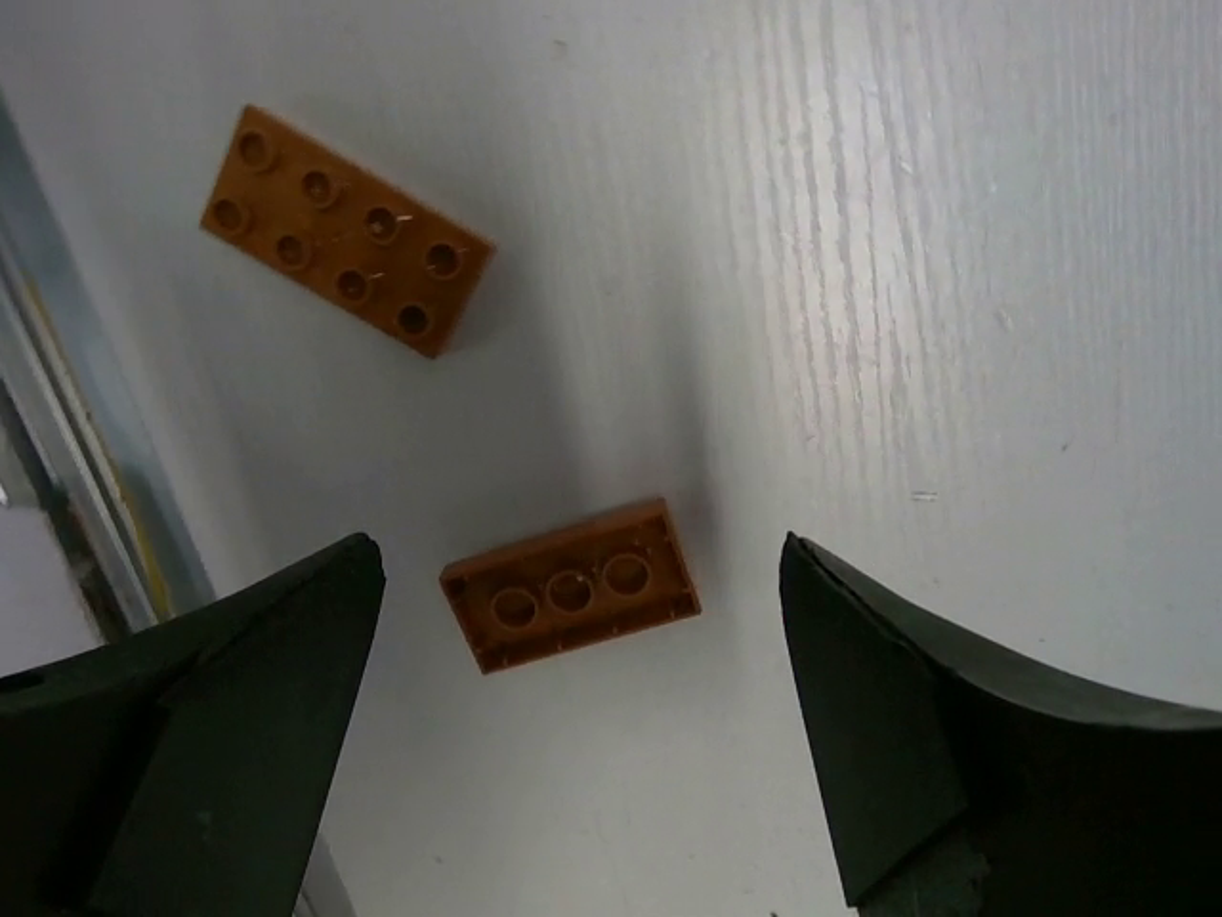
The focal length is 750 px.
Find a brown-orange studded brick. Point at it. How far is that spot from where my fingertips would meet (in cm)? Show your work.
Where the fingertips would meet: at (579, 553), depth: about 14.9 cm
Brown-orange studded brick: at (291, 201), depth: about 17.2 cm
Ahead = object depth - fingertip depth = 17.2 - 14.9 = 2.3 cm
Right of the fingertips: about -6.8 cm
Down from the fingertips: about -7.9 cm
Total distance = sqrt(ahead^2 + right^2 + down^2) = sqrt(2.3^2 + (-6.8)^2 + (-7.9)^2) = 10.7 cm
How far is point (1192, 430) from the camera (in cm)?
18.9
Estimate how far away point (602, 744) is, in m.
0.229
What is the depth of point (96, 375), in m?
0.201
